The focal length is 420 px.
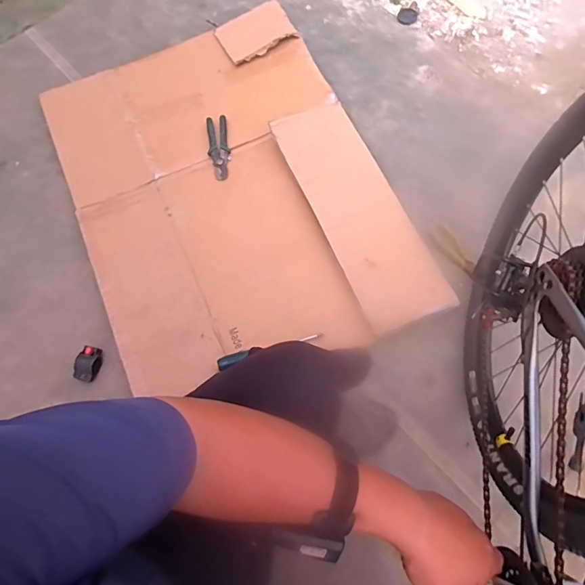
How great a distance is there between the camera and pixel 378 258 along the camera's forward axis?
0.909m

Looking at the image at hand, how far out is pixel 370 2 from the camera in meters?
1.206

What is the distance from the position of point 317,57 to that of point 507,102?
0.507 meters

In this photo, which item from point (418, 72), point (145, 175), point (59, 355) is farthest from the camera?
point (418, 72)

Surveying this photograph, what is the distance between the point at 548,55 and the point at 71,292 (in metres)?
1.337

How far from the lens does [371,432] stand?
2.652 feet

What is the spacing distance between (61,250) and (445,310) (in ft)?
2.912

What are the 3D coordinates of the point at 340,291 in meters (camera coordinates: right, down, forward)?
(0.103, -0.002, 0.900)

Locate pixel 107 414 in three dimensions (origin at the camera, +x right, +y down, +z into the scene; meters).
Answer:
(-0.124, 0.082, 0.283)

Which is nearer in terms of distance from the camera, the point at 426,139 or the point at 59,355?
the point at 59,355

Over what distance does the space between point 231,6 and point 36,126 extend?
0.644 m

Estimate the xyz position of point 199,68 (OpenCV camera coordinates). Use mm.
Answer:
(-241, -579, 1090)

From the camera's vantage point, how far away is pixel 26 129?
1.122m

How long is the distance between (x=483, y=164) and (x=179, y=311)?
0.779m

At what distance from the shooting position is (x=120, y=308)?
922mm

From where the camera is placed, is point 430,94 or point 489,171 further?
point 430,94

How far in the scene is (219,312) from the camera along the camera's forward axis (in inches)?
35.90

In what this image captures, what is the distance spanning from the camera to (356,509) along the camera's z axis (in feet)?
1.166

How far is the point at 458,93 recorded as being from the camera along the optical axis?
1094 mm

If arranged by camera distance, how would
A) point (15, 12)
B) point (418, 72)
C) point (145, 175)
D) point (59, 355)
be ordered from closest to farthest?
point (59, 355) < point (145, 175) < point (418, 72) < point (15, 12)

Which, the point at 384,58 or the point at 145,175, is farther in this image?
the point at 384,58

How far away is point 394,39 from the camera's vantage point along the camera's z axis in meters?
1.163

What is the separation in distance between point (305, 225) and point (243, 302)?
0.740 feet
